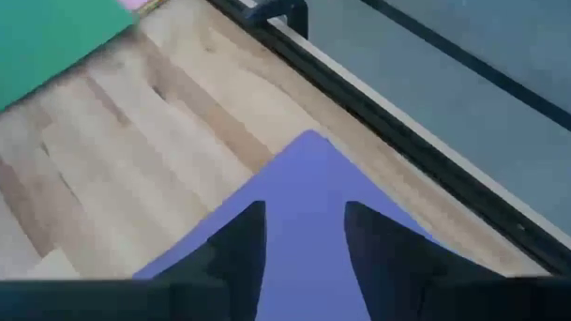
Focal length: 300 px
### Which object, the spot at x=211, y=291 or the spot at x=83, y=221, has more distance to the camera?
The spot at x=83, y=221

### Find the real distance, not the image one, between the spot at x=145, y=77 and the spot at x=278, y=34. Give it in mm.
174 millimetres

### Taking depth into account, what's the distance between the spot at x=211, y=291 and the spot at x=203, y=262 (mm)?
17 millimetres

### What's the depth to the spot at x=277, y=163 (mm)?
323 millimetres

